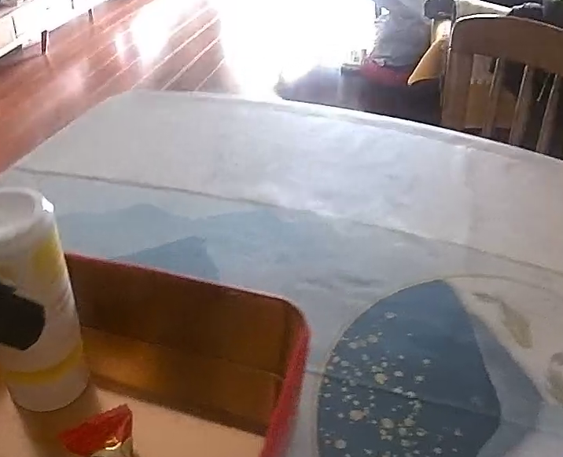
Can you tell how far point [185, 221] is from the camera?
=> roughly 41.6 cm
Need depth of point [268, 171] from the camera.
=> roughly 47.5 cm
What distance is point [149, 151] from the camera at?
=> roughly 49.9 cm
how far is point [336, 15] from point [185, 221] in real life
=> roughly 301.6 cm
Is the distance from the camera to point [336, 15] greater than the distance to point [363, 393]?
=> yes
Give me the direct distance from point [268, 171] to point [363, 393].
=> roughly 22.5 cm
